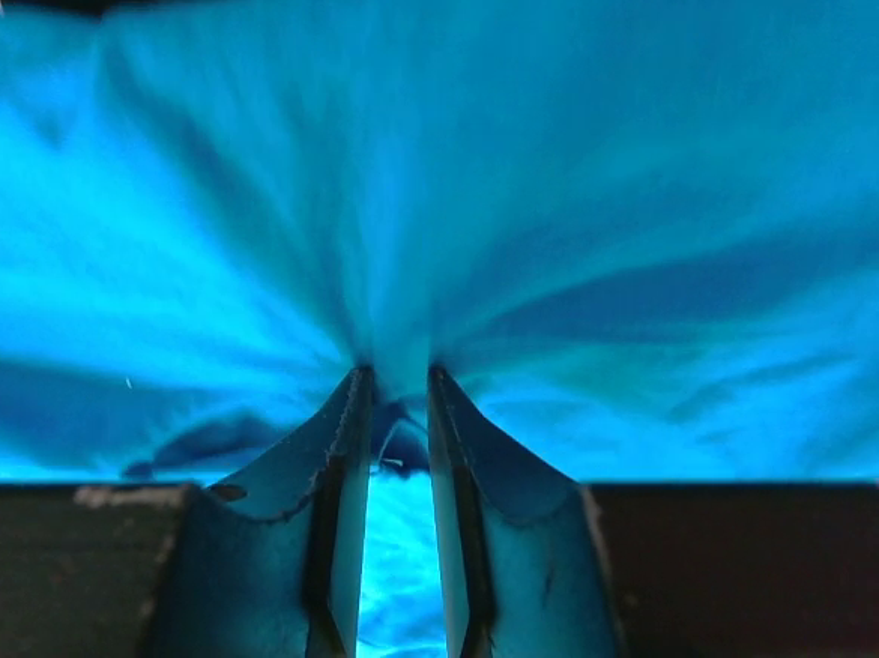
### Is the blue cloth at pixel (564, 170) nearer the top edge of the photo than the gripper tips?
Yes.

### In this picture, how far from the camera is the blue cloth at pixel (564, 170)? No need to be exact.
The camera is 10 centimeters from the blue cloth at pixel (564, 170).

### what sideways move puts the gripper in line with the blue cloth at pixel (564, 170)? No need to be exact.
Approximately 3 centimeters to the right.

